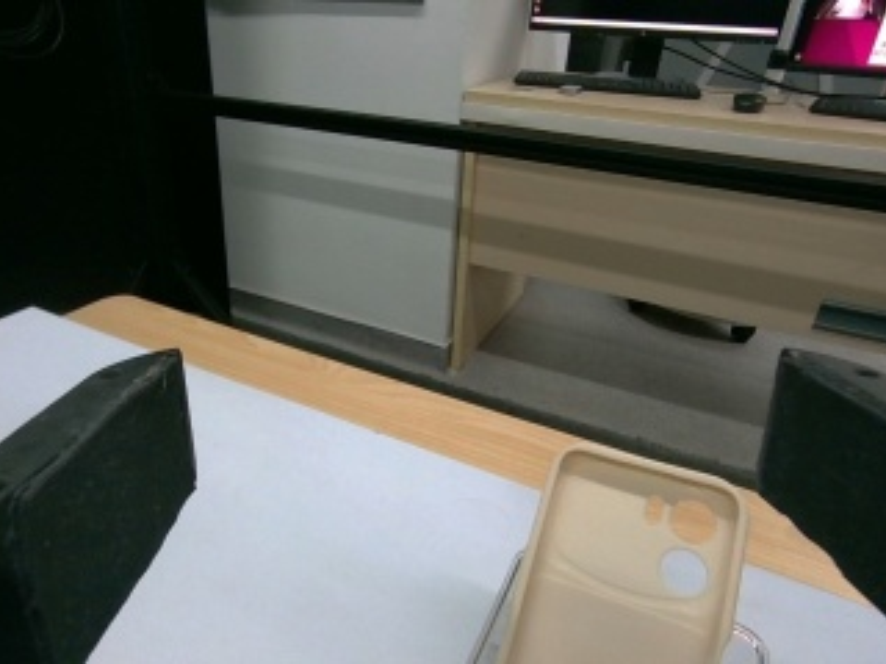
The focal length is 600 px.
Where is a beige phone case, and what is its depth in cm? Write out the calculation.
Location: (629, 579)
Opposite edges: (526, 548), (733, 598)
Size in pixels = √((733 - 526)² + (598 - 548)²) = 213 px
Physical size ≈ 8.1 cm
Depth = focal length × physical size / size in pixels = 600 × 8.1 / 213 = 22.8 cm
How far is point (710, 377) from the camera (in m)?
1.729
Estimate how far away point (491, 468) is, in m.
0.444
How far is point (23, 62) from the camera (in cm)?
125.8
